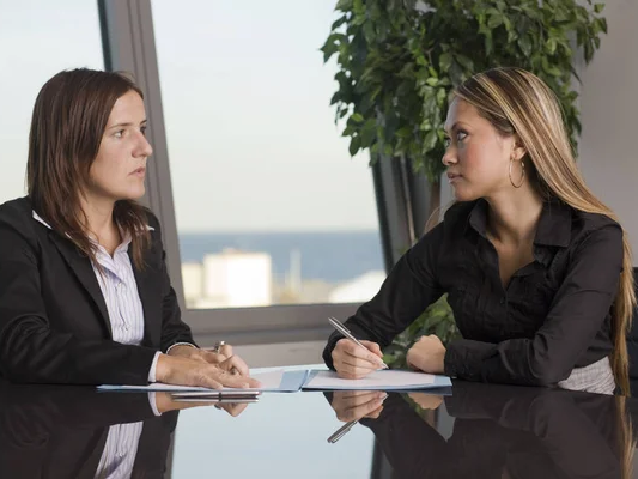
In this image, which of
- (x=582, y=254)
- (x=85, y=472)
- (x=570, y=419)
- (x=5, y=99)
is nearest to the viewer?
(x=85, y=472)

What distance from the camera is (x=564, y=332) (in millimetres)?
2125

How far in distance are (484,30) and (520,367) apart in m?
1.85

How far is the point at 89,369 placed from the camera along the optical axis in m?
2.00

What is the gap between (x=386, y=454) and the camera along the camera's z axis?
1.30 metres

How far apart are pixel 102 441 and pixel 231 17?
10.8 ft

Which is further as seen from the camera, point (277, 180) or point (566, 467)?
point (277, 180)

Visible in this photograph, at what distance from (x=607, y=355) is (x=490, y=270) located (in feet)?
1.09

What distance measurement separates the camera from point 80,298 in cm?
231

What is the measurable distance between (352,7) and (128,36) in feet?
3.06

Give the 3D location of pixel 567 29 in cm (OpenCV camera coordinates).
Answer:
(92, -78, 374)

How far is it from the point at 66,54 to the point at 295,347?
1.54 metres

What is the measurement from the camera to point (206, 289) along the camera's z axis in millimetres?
4364

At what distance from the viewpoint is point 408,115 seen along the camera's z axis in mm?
3836

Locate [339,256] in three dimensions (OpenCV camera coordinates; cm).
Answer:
(10, 8, 478)

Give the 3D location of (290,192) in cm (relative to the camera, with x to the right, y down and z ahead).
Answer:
(-13, -22, 459)

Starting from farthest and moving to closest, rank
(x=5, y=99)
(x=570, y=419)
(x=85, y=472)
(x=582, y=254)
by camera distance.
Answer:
1. (x=5, y=99)
2. (x=582, y=254)
3. (x=570, y=419)
4. (x=85, y=472)

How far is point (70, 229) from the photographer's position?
7.71ft

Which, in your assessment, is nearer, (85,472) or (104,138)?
(85,472)

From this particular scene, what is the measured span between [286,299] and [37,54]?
1.52 meters

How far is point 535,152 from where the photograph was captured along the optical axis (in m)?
2.36

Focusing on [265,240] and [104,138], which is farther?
[265,240]

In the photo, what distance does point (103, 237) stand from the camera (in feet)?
8.21
